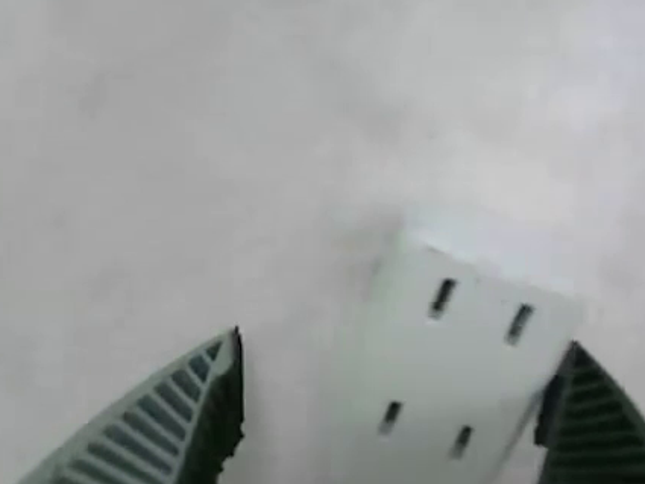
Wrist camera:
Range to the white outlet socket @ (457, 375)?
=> 11.6 cm.
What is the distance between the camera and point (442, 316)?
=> 11.2 cm.
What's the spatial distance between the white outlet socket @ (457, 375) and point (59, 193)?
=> 7.1 cm.
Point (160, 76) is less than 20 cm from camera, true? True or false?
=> True.
